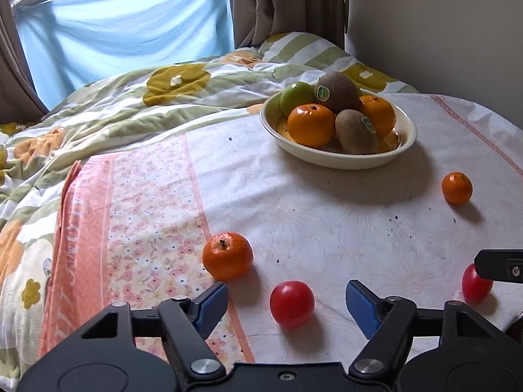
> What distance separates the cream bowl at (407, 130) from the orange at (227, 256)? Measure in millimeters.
278
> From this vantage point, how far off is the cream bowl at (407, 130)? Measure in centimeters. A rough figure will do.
32
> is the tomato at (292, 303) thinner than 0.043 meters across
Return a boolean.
true
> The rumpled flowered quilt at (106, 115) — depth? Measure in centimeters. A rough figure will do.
77
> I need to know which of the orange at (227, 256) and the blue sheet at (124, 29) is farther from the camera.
blue sheet
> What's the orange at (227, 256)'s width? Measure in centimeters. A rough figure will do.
4
